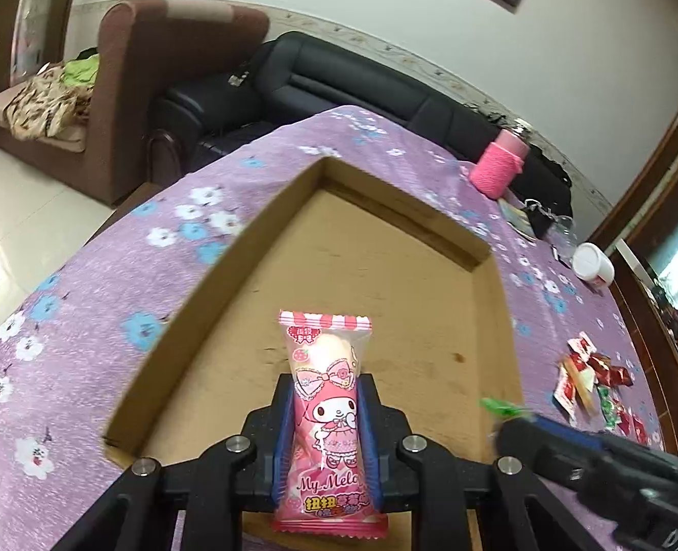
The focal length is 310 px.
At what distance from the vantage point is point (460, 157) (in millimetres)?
1360

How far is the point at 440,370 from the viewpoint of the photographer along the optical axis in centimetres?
20.9

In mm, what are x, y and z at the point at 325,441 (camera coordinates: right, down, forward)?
(-4, 55, 95)

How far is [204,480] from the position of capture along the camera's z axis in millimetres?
58

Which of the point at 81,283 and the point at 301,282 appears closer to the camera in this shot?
the point at 81,283

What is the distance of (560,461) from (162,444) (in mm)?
164

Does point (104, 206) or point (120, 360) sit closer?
point (120, 360)

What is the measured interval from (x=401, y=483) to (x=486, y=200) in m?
0.60

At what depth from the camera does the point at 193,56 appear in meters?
0.97

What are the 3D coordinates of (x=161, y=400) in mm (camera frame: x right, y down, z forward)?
(-80, 56, 117)

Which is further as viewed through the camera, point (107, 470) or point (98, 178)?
point (98, 178)

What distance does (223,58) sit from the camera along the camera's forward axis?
3.798 ft

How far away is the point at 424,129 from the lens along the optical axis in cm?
132.4

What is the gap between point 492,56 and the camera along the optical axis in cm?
120.5

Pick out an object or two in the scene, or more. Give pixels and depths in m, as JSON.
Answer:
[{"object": "white jar", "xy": [592, 262], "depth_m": 0.524}, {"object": "pink bottle", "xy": [500, 170], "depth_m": 0.549}, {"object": "shallow cardboard box", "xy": [380, 295], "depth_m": 0.237}, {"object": "purple flowered tablecloth", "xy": [74, 346], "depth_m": 0.111}]

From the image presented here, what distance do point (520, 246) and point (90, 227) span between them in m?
1.47

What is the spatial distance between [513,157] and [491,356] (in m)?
0.48

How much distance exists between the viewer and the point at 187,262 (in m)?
0.18
